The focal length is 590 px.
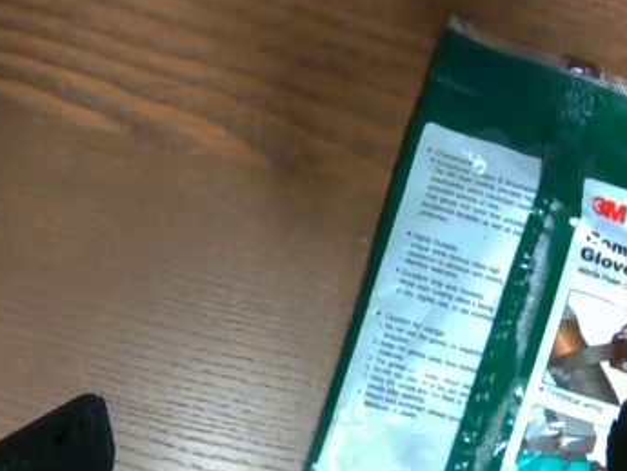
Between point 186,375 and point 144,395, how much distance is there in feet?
0.061

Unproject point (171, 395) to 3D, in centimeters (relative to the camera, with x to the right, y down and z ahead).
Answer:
(-5.8, 6.5, 24.8)

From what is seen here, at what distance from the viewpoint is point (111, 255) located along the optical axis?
24.8 centimetres

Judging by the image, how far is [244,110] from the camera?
248mm

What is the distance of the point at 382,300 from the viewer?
23.7 centimetres

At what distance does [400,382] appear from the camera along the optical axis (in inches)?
9.27

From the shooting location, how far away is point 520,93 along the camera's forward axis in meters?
0.243

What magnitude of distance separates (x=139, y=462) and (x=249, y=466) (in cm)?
4.5

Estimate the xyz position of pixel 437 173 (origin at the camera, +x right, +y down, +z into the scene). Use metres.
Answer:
(0.051, -0.025, 0.239)

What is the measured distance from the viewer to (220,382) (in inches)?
9.74

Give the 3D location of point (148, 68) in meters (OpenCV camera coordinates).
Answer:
(-0.068, -0.070, 0.249)

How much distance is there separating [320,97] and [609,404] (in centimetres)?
17.0

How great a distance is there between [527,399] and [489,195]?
0.270 ft

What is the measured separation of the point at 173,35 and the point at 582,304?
0.201 m

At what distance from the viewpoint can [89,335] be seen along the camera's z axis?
248 mm

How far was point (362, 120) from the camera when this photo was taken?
0.248m

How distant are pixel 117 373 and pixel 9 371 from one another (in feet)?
0.141

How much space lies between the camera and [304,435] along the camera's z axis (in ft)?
0.810
